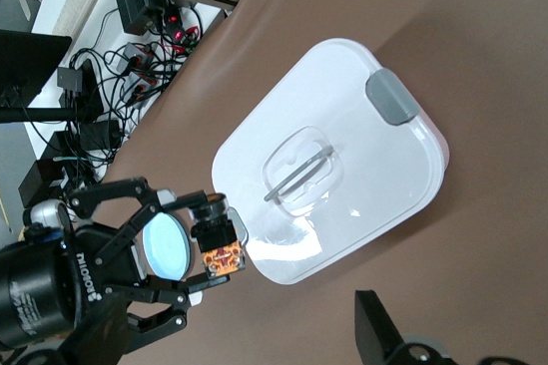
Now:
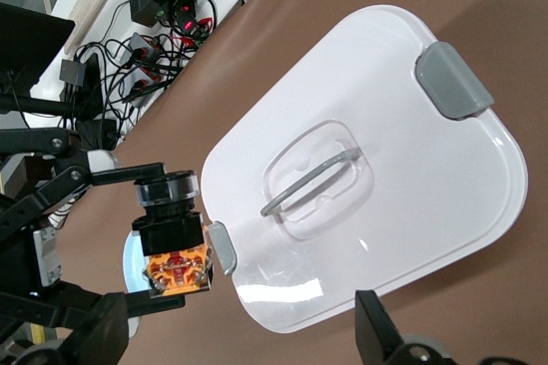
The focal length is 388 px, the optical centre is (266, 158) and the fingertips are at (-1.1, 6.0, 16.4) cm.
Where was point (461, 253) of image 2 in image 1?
[406, 215]
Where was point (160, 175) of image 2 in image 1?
[205, 201]
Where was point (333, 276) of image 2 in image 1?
[321, 240]
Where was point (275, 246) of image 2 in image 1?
[277, 222]
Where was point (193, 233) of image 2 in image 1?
[230, 235]
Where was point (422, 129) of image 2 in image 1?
[373, 132]
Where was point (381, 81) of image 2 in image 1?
[343, 97]
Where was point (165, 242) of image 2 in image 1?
[213, 243]
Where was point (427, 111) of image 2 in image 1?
[376, 119]
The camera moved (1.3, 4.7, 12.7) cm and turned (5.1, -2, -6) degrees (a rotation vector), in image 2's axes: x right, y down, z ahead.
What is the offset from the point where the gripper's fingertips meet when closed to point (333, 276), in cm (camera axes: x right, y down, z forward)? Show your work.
In image 1: (321, 240)
Lens distortion: small
With the camera's turn undone = (321, 240) rotated by (-5.1, 2, 6) degrees = (325, 284)
Shift in x = 325 - 333 = -8 px, too small to triangulate
Depth by eye ~ 37.3 cm
Right of the camera ~ 6.5 cm
Down from the camera ~ 11.5 cm
Offset = (right, down, depth) - fingertips = (6.5, 11.5, 37.3) - (-1.1, 6.0, 16.4) = (7.6, 5.5, 20.9) cm
Between the fingers? no
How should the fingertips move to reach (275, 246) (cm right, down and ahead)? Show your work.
In image 1: (277, 222)
Lens distortion: small, but the point shifts too little to triangulate reliably
Depth by eye ~ 41.9 cm
Right of the camera = (x - centre x) * depth / focal length = (275 - 266) * 41.9 / 388 = 1.0 cm
Down from the camera = (y - centre y) * depth / focal length = (246 - 158) * 41.9 / 388 = 9.5 cm
Offset = (right, down, depth) - fingertips = (1.0, 9.5, 41.9) - (-1.1, 6.0, 16.4) = (2.1, 3.5, 25.5) cm
Between the fingers? no
